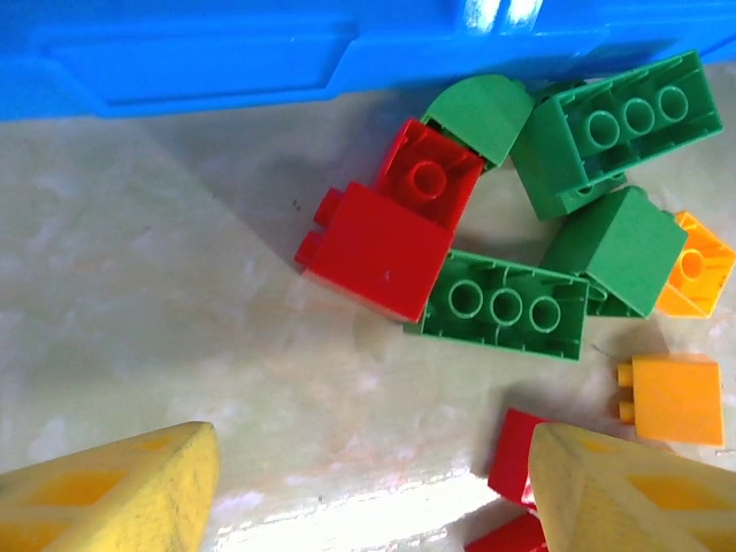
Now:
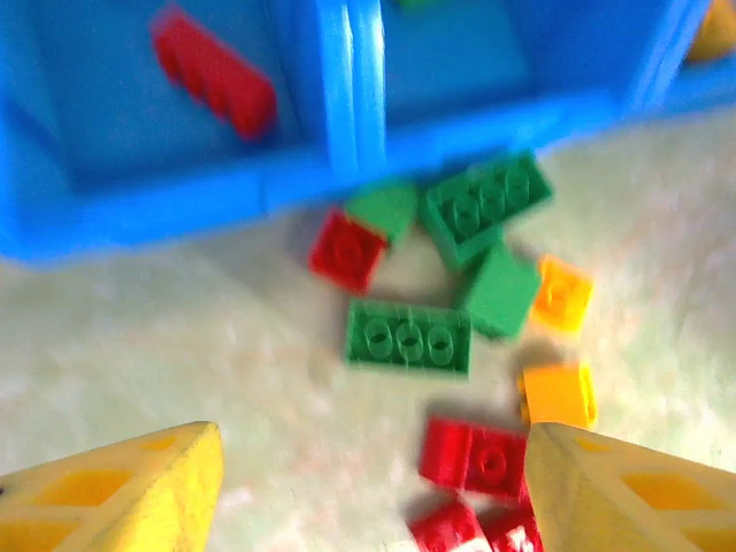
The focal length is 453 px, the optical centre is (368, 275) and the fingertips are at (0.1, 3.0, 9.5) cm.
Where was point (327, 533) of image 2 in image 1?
[359, 548]
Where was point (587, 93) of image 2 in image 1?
out of view
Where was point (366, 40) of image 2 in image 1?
out of view
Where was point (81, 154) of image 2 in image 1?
out of view
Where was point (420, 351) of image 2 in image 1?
[517, 323]
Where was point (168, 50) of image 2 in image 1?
out of view
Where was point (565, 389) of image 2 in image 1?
[687, 388]
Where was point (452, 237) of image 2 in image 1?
[582, 168]
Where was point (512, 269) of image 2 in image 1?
[651, 224]
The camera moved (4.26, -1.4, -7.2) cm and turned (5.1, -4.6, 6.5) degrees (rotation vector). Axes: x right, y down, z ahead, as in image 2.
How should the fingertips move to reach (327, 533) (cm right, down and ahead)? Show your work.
Match in image 1: (359, 548)
Lens distortion: small
Without the rotation = (359, 548) rotated by (-5.1, 4.6, -6.5) degrees = (431, 605)
Parallax in x = 431 - 327 = 104 px
Pixels from centre = 431 - 368 = 63 px
Depth = (focal length × move right - pixels from centre × move ahead) / parallax = (453 × 4.26 - 63 × (-7.2)) / 104 = (1929.78 - (-453.6)) / 104 = 2383.38 / 104 = 22.9 cm
Right of the camera = (x - centre x) × depth / focal length = (327 - 368) × 22.9 / 453 = -2.1 cm
Down from the camera = (y - centre y) × depth / focal length = (533 - 275) × 22.9 / 453 = 13.0 cm
Offset = (right, down, depth) - fingertips = (-2.1, 13.0, 22.9) - (0.1, 3.0, 9.5) = (-2.2, 10.0, 13.4) cm
Between the fingers? no
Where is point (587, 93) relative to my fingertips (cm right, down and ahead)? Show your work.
Match in image 1: out of view, so can't triangulate
Depth by eye ≈ 22.8 cm
Right of the camera ≈ 11.1 cm
Down from the camera ≈ -9.3 cm
Offset = (right, down, depth) - fingertips = (11.1, -9.3, 22.8) - (0.1, 3.0, 9.5) = (11.0, -12.3, 13.3) cm
Between the fingers? no
